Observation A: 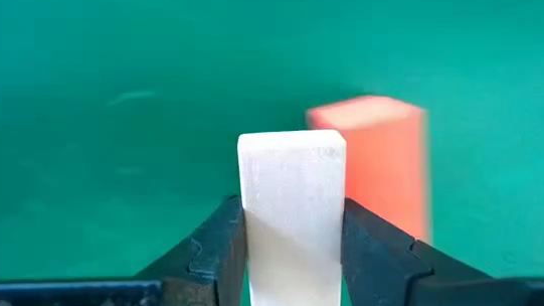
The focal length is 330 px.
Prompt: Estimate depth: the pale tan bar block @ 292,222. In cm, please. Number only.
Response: 9.1

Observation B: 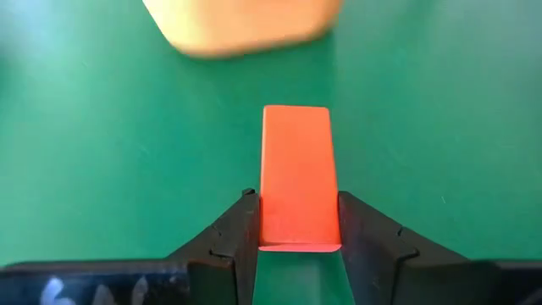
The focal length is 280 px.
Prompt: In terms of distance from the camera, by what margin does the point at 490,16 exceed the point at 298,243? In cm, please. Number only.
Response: 9.9

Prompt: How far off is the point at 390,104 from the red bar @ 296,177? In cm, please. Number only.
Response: 8.3

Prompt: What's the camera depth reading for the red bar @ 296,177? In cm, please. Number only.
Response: 10.5

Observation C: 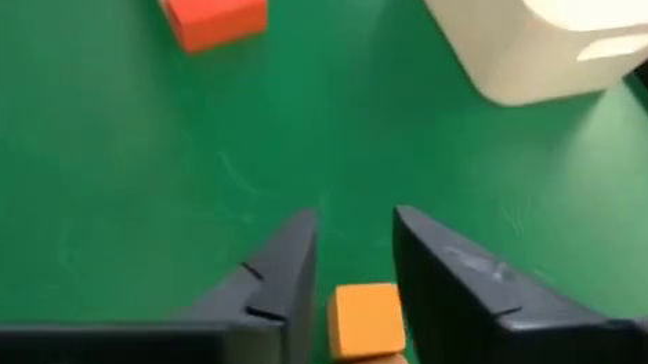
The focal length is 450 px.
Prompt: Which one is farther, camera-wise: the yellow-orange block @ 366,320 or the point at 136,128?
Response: point at 136,128

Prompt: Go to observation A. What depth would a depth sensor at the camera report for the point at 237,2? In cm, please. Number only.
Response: 12.0

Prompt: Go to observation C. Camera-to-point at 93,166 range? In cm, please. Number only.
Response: 25.3

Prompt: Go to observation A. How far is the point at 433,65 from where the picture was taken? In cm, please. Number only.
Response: 14.4

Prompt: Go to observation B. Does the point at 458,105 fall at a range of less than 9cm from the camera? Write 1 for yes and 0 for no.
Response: 0

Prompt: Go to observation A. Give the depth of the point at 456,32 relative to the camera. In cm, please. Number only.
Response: 14.1

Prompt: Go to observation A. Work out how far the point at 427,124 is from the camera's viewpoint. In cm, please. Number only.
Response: 15.2

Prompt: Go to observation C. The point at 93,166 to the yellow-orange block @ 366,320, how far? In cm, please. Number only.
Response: 17.2

